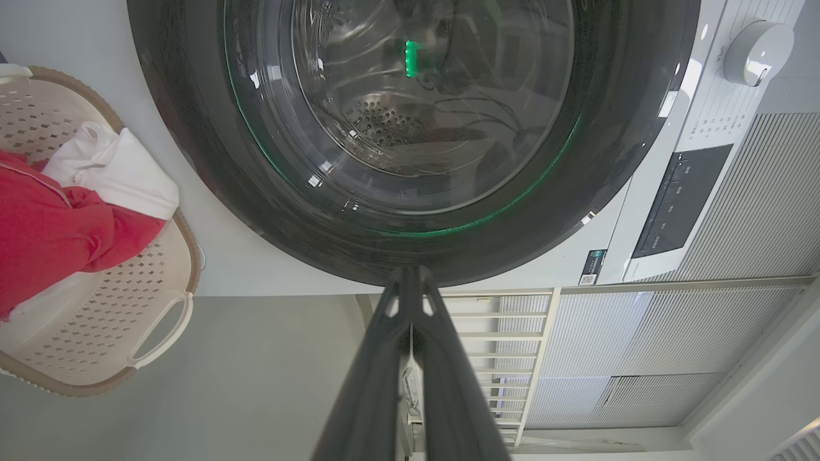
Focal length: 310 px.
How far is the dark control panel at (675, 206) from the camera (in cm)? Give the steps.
Physical span ≈ 15.3 cm
Edges: (652, 255), (703, 148)
Apparent span = √((703 - 652)² + (255 - 148)²) = 119 px
Distance from the camera = focal length × physical span / apparent span = 310 × 15.3 / 119 = 39.9 cm
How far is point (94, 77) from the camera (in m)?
0.32
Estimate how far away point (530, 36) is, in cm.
29.6
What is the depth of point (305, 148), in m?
0.36
